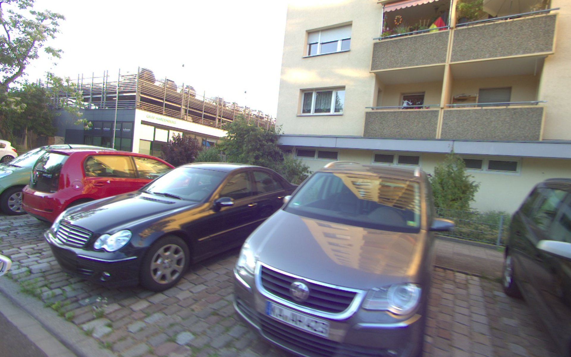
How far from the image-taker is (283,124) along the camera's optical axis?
15.0 meters

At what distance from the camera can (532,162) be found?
9570mm

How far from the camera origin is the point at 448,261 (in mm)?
5291

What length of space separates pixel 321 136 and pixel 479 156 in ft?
20.7

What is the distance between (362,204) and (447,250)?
10.9 ft

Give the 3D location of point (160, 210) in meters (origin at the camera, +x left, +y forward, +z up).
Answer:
(1.53, 3.56, -0.28)

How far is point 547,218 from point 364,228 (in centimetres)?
208

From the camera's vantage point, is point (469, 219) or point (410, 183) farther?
point (469, 219)

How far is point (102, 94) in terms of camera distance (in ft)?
123

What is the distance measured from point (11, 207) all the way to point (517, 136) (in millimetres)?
13701

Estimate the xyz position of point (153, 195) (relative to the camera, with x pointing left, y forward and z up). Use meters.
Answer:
(1.95, 4.31, -0.12)

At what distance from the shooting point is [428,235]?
274cm

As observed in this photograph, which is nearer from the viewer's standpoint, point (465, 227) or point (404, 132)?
point (465, 227)

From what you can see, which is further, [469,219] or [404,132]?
[404,132]

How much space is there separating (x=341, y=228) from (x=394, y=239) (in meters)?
0.48

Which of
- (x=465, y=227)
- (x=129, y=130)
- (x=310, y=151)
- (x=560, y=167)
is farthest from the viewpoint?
(x=129, y=130)

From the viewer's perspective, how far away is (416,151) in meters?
10.8

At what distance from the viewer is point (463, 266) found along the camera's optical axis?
514 cm

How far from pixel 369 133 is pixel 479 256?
280 inches

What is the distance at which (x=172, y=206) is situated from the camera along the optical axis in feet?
12.4

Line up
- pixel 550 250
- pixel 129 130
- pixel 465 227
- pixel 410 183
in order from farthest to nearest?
pixel 129 130
pixel 465 227
pixel 410 183
pixel 550 250

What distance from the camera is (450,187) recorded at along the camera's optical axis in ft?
26.4

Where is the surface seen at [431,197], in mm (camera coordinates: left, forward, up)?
(-1812, 3689, -136)
